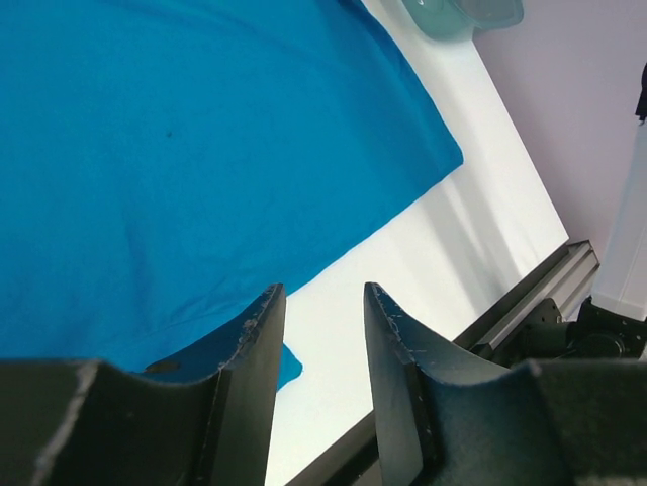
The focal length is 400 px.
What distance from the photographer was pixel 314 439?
1.092ft

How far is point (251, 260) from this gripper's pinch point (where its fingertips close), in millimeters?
205

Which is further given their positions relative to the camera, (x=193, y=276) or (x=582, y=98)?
(x=582, y=98)

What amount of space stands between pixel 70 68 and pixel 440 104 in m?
0.461

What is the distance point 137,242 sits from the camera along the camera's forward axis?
29.7 centimetres

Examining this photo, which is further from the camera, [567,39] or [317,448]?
[567,39]

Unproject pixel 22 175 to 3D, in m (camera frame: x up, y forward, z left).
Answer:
(0.048, 0.267, 0.208)

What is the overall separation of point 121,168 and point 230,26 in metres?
0.202

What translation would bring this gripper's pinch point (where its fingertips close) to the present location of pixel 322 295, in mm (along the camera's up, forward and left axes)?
(-29, 228, 2)

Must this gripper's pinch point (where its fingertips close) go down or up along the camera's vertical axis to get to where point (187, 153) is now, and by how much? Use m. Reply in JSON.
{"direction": "up", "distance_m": 0.098}

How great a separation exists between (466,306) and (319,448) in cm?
25.5

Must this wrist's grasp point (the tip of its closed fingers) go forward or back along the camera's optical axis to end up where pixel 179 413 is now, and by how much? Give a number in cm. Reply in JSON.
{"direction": "back", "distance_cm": 10.1}

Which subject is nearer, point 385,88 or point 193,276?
point 193,276

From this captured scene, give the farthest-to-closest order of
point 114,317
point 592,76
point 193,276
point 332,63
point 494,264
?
point 592,76, point 494,264, point 332,63, point 193,276, point 114,317

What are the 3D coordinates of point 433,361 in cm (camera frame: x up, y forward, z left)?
(-2.2, 7.6, -2.0)

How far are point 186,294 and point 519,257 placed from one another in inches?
18.88

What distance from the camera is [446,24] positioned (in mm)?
601

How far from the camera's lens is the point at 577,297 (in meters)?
0.635

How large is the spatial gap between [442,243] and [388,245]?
0.091 metres

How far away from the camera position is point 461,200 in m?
0.540

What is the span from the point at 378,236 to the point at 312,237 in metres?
0.087

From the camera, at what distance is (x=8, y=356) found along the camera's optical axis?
0.779ft

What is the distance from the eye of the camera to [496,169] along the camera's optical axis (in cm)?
61.3

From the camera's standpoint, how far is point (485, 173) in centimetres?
59.3

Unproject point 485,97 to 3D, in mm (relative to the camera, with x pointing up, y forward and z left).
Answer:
(248, 656, -266)

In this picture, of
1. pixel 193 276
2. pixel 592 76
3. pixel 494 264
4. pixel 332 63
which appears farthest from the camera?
pixel 592 76

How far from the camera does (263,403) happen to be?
0.100 meters
